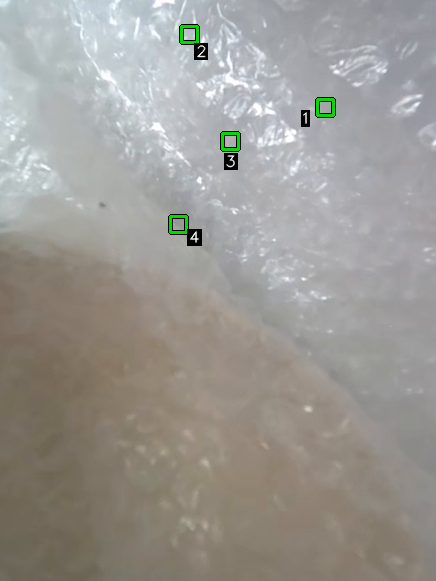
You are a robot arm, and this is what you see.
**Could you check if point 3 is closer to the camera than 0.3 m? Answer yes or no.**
Yes.

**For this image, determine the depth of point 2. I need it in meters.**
0.12

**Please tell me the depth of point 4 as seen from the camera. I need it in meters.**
0.12

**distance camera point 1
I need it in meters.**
0.13

